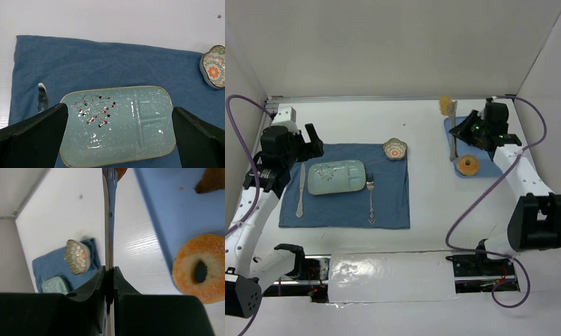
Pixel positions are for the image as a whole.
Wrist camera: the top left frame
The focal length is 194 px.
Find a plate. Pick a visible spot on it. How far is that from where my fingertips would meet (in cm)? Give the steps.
Where the fingertips would meet: at (118, 109), depth: about 14.9 cm
Plate: at (141, 140), depth: about 36.9 cm
Ahead = object depth - fingertip depth = 36.9 - 14.9 = 22.0 cm
Right of the fingertips: about 3.5 cm
Down from the fingertips: about 8.5 cm
Total distance = sqrt(ahead^2 + right^2 + down^2) = sqrt(22.0^2 + 3.5^2 + 8.5^2) = 23.8 cm
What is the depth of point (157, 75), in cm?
41.1
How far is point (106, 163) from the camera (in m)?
0.335
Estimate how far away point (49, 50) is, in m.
0.369
